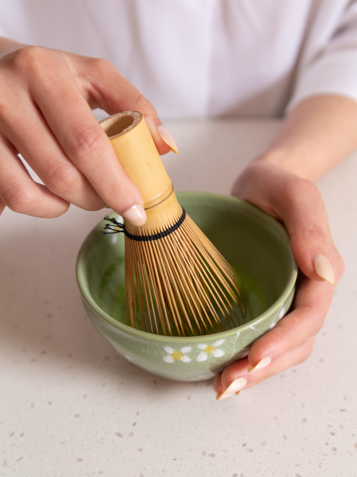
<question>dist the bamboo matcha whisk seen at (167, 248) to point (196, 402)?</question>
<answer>3 in</answer>
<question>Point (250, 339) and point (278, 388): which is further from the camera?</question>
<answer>Point (278, 388)</answer>
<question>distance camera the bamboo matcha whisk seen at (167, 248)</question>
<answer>10 in</answer>
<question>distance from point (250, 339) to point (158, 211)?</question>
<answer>3 in</answer>
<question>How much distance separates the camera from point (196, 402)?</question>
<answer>10 in</answer>
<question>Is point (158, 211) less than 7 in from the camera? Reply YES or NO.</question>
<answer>NO</answer>
